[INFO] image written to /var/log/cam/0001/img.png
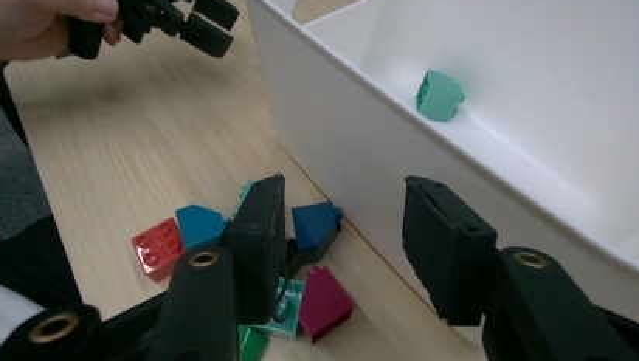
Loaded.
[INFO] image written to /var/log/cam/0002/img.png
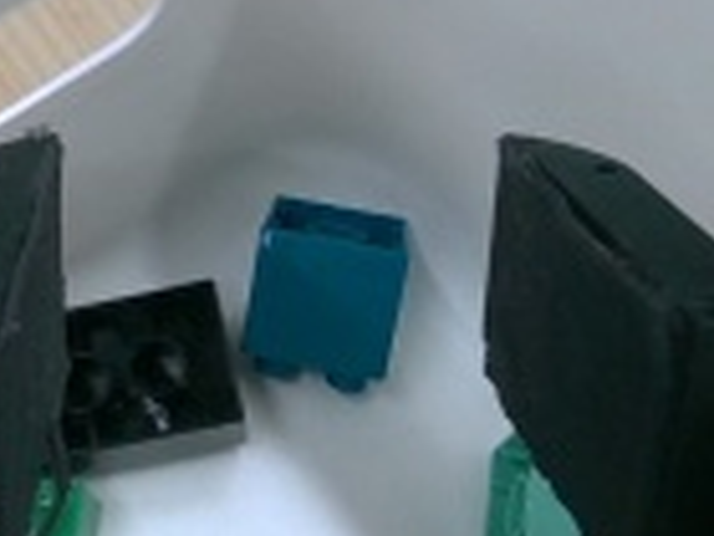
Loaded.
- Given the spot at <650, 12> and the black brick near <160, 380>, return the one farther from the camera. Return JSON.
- {"answer": "black brick near <160, 380>"}
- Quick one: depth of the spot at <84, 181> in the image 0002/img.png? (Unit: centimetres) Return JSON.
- {"answer_cm": 21.8}
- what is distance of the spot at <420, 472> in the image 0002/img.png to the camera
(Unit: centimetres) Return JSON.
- {"answer_cm": 25.1}
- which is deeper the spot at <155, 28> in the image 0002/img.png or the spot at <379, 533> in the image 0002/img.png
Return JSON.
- {"answer": "spot at <379, 533> in the image 0002/img.png"}
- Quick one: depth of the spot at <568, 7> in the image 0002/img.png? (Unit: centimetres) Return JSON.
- {"answer_cm": 17.6}
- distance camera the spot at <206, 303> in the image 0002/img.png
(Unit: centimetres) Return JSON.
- {"answer_cm": 23.4}
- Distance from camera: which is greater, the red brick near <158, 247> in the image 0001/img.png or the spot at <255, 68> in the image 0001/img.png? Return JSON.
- {"answer": "spot at <255, 68> in the image 0001/img.png"}
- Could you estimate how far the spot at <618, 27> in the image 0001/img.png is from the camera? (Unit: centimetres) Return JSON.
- {"answer_cm": 20.6}
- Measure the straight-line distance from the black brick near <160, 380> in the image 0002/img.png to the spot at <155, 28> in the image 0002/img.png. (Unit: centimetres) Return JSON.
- {"answer_cm": 7.5}
